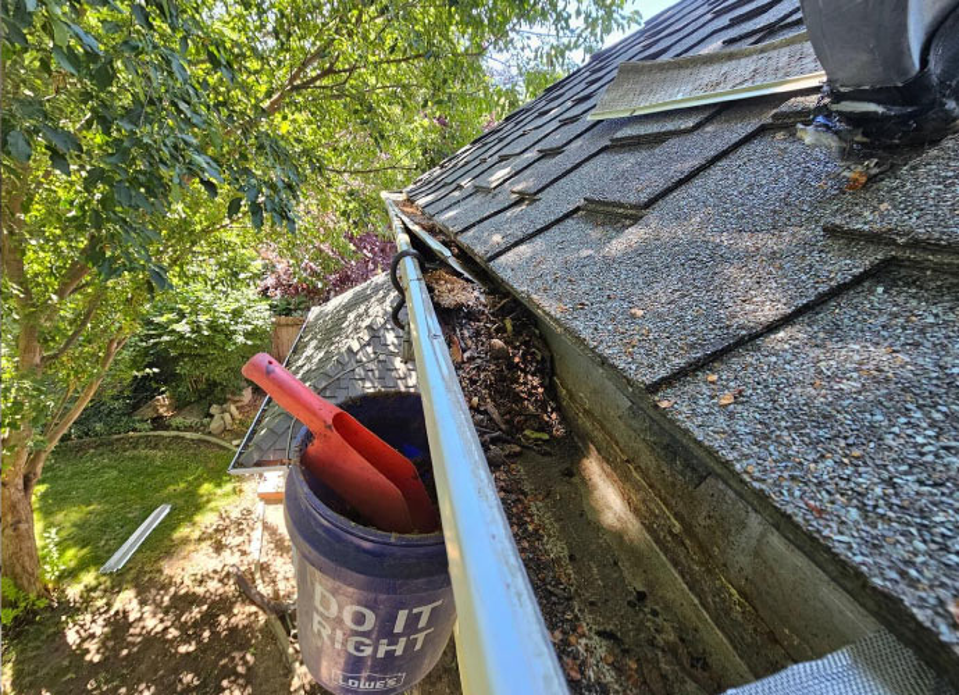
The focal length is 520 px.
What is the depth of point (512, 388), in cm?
65.0
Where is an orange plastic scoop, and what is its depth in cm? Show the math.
Location: (349, 455)
Endpoints: (250, 357), (430, 531)
Span in the image = √((430 - 250)² + (531 - 357)²) = 250 px
True span ≈ 31.0 cm
Depth = focal length × true span / span in the image = 520 × 31.0 / 250 = 64.5 cm
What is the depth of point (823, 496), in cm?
28.6
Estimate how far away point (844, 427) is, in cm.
30.9
